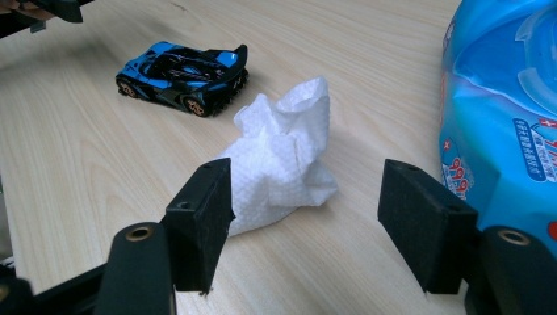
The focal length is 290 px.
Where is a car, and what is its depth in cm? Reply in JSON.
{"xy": [188, 79], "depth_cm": 24.7}
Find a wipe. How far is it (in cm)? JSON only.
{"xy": [283, 180], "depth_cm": 15.4}
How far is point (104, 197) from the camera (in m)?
0.214
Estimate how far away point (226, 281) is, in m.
0.161
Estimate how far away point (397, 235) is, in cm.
9.0
